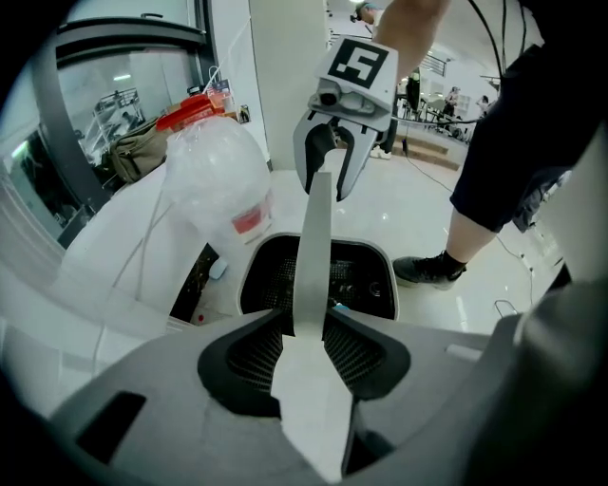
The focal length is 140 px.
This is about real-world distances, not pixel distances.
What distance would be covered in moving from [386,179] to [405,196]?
209 mm

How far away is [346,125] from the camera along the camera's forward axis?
0.145 m

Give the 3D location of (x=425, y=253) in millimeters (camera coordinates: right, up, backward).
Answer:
(536, -66, -528)

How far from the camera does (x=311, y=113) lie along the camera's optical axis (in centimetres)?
15.3

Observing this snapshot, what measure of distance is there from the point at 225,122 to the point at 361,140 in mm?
296

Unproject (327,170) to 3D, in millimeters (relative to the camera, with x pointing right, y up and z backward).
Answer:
(171, 525, -1024)

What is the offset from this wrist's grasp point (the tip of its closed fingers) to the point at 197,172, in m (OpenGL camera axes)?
(-0.223, 0.188, -0.122)

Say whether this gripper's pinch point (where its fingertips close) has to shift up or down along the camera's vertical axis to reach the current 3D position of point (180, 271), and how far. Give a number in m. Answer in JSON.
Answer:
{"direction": "down", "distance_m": 0.044}

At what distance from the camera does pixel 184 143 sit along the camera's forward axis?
203 mm

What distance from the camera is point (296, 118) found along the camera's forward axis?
775 millimetres

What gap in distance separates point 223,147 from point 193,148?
0.062 m

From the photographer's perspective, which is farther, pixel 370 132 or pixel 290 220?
pixel 290 220

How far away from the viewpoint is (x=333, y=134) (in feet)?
0.614

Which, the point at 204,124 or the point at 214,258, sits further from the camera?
the point at 214,258

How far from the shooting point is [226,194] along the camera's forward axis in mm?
281

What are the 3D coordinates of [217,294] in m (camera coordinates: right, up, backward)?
(-0.318, -0.202, -0.455)

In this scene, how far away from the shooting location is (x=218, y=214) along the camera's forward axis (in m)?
0.299

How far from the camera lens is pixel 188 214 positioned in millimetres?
287

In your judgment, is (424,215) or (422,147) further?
(422,147)

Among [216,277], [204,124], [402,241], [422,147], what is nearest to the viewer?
[204,124]

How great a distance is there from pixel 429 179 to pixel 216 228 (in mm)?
1543

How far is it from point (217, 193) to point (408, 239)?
0.747m

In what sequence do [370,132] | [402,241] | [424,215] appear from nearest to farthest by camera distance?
[370,132]
[402,241]
[424,215]

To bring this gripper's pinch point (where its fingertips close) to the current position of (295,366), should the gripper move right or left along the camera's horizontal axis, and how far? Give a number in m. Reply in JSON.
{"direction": "left", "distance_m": 0.034}

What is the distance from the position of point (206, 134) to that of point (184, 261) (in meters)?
0.366

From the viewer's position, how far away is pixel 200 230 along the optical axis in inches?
13.28

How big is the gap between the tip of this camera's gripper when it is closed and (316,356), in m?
0.380
